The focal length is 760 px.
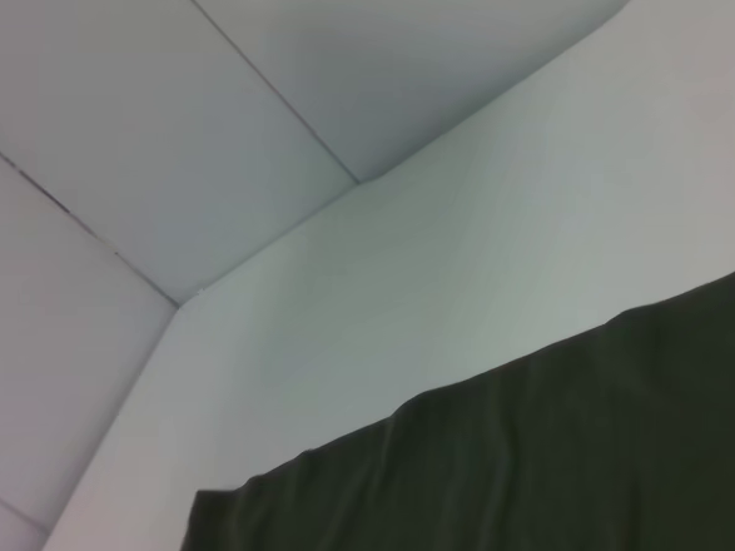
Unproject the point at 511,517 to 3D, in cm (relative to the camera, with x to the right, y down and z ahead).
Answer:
(8.0, 13.5, 42.3)

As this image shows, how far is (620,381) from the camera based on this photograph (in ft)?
1.439

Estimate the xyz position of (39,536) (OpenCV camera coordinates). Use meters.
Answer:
(-0.409, 0.326, 0.956)

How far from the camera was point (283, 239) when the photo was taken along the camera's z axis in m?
1.108

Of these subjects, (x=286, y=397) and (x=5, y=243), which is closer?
(x=286, y=397)

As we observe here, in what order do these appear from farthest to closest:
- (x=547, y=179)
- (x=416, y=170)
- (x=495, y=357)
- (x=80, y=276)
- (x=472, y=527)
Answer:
(x=80, y=276) > (x=416, y=170) > (x=547, y=179) > (x=495, y=357) > (x=472, y=527)

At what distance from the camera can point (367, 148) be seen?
994 mm

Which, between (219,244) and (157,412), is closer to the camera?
(157,412)

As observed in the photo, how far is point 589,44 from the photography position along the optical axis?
0.824 m

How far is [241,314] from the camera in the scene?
1.012 meters

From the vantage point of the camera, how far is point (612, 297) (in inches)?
19.67

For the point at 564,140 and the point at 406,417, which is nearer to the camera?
the point at 406,417

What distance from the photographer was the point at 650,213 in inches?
21.12

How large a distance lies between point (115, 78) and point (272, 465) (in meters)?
0.595

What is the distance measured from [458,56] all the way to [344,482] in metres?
0.541

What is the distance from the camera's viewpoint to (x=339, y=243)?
0.934m

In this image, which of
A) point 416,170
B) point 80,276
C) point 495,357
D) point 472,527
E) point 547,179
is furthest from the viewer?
point 80,276

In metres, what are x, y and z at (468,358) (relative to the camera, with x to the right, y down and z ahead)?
(0.076, 0.062, 0.566)

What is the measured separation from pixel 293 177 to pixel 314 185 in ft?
0.103

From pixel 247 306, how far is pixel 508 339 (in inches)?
21.32

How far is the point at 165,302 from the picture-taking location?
4.084 ft

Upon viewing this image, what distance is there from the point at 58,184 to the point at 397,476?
32.19 inches

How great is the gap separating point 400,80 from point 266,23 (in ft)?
0.570
